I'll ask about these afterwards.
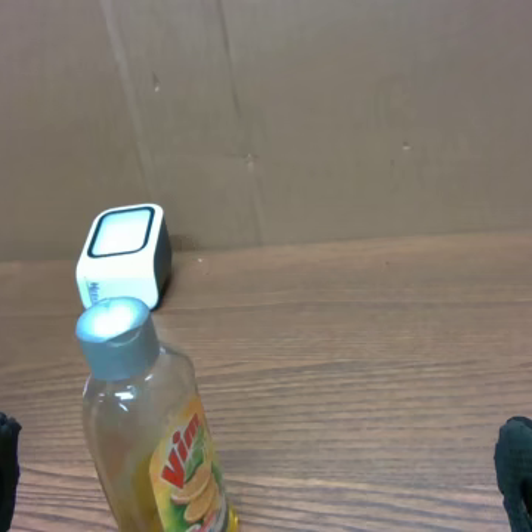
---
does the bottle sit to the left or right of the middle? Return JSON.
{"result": "left"}
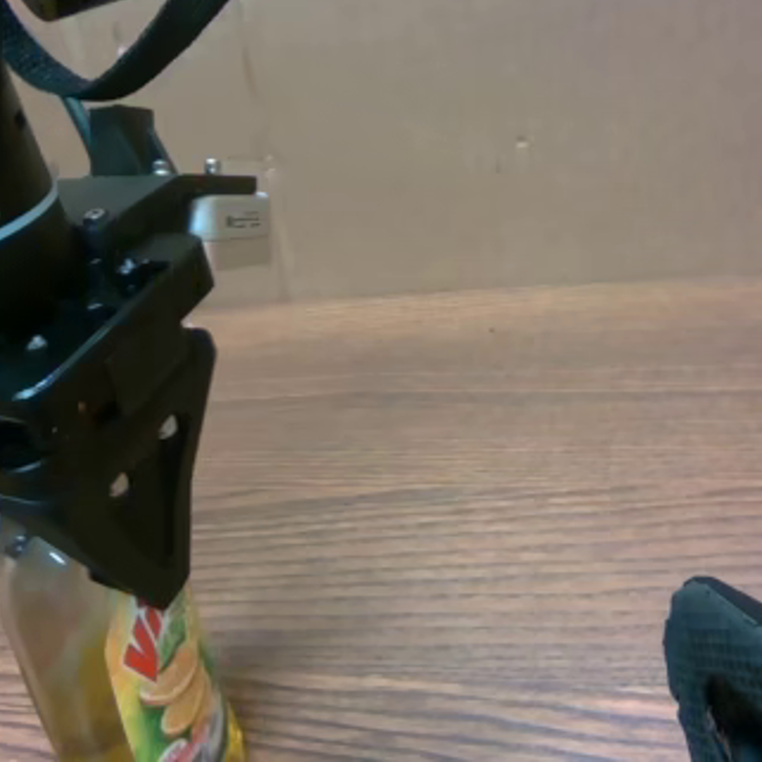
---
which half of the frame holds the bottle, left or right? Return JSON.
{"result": "left"}
